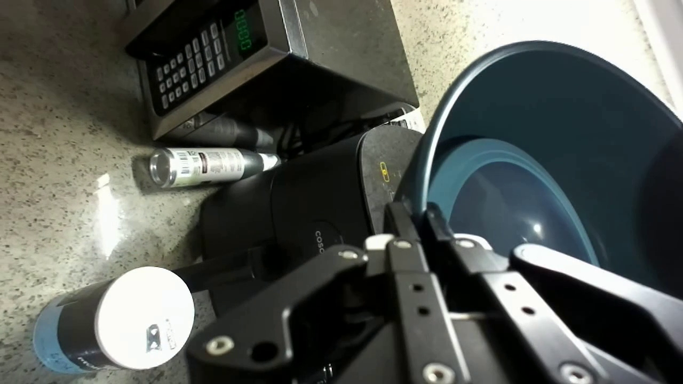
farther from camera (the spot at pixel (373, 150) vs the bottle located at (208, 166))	The bottle located at (208, 166)
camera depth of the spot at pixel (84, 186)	46.1 centimetres
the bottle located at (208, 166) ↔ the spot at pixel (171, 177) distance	5.5 centimetres
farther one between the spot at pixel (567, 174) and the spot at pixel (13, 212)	The spot at pixel (13, 212)
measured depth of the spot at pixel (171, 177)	50.8 centimetres
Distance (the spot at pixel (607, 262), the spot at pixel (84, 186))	52.3 centimetres
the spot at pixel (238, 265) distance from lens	43.7 centimetres
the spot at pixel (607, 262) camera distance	26.1 centimetres
